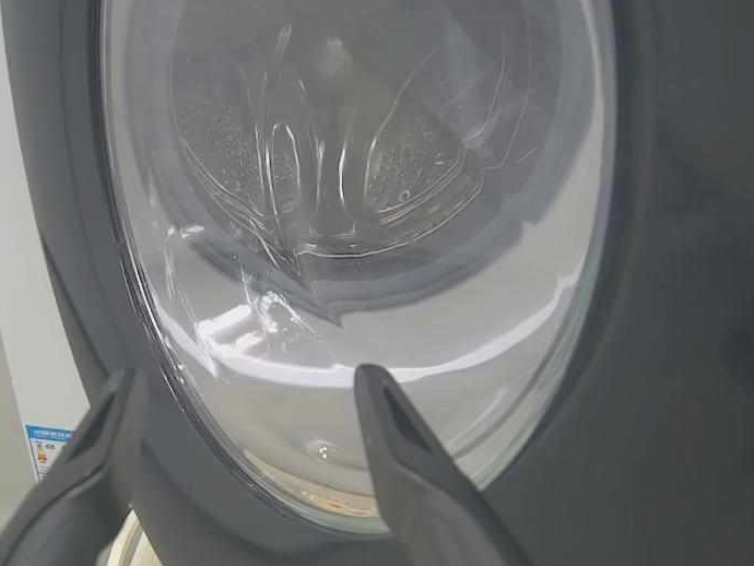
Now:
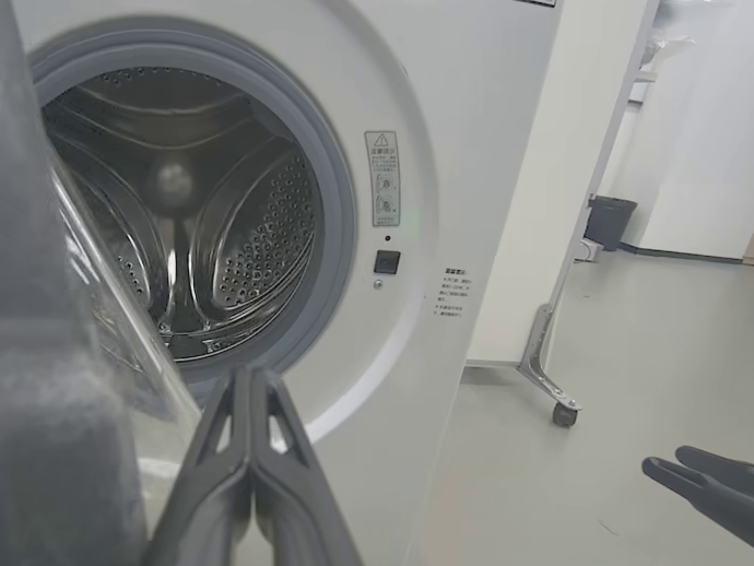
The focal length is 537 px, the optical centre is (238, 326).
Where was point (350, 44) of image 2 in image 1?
out of view
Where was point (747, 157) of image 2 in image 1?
out of view
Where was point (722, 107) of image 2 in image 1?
out of view
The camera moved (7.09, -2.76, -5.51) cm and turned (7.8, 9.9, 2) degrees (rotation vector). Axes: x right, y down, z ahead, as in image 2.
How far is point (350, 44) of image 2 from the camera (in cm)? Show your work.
Same point in image 1: out of view, so can't triangulate
Depth ≈ 40.7 cm
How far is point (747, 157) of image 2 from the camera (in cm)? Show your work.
Same point in image 1: out of view, so can't triangulate
Depth ≈ 285.8 cm
